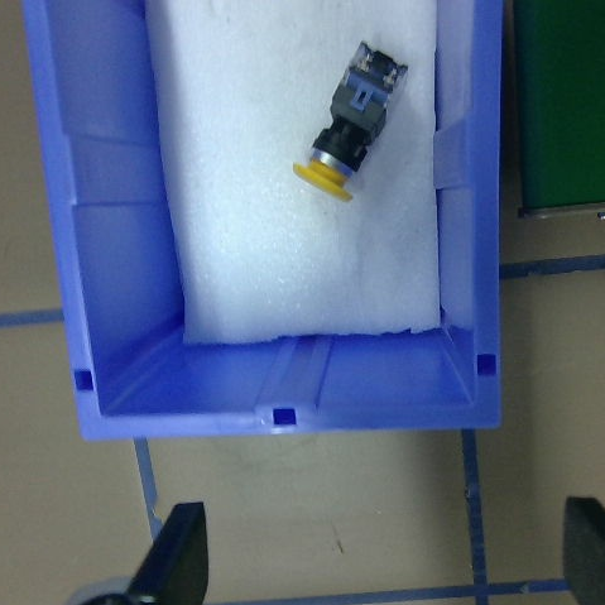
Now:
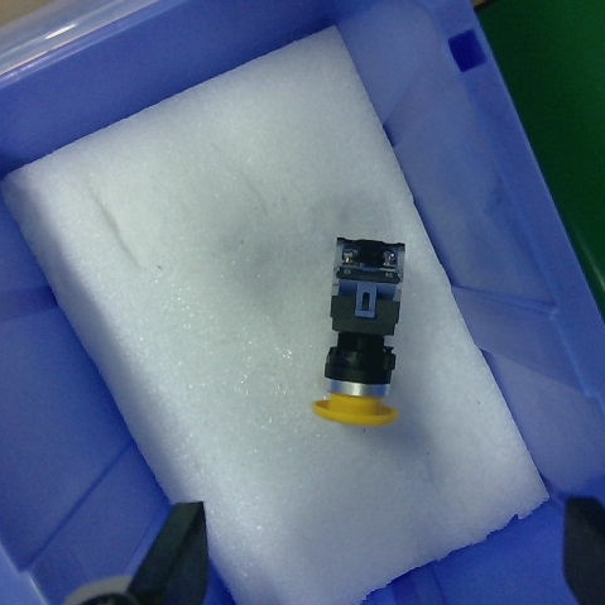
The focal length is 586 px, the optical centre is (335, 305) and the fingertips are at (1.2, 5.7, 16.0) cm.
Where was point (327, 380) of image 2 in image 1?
[312, 149]
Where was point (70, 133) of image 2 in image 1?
out of view
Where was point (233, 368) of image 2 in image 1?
[249, 121]
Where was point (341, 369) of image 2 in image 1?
[325, 142]
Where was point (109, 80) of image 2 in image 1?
out of view
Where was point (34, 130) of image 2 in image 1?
out of view
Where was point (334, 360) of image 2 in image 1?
[322, 135]
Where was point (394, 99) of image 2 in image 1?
out of view
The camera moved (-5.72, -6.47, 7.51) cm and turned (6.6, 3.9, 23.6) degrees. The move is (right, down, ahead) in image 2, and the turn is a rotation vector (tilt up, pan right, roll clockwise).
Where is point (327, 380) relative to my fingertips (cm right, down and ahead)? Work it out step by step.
Same point in image 1: (312, 149)
Lens distortion: small
Without the rotation = (312, 149) rotated by (-6.6, -3.9, -23.6) degrees = (228, 246)
Shift in y = 246 - 380 = -134 px
Pixels from centre = 246 - 305 = -59 px
Depth = (focal length * move down - pixels from centre * move ahead) / shift = (586 * (-6.47) - (-59) * 7.51) / (-134) = (-3791.42 - (-443.09)) / (-134) = -3348.33 / (-134) = 25.0 cm
Right of the camera = (x - centre x) * depth / focal length = (327 - 335) * 25.0 / 586 = -0.3 cm
Down from the camera = (y - centre y) * depth / focal length = (380 - 305) * 25.0 / 586 = 3.2 cm
From the fingertips = (right, down, depth) - fingertips = (-0.3, 3.2, 25.0) - (1.2, 5.7, 16.0) = (-1.5, -2.5, 9.0) cm
Between the fingers? no
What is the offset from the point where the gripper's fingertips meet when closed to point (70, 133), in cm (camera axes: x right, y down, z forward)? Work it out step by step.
Same point in image 1: out of view, so can't triangulate
Depth by eye ~ 26.0 cm
Right of the camera = (x - centre x) * depth / focal length = (70 - 335) * 26.0 / 586 = -11.8 cm
Down from the camera = (y - centre y) * depth / focal length = (133 - 305) * 26.0 / 586 = -7.6 cm
From the fingertips = (right, down, depth) - fingertips = (-11.8, -7.6, 26.0) - (1.2, 5.7, 16.0) = (-13.0, -13.3, 10.0) cm
Between the fingers? no
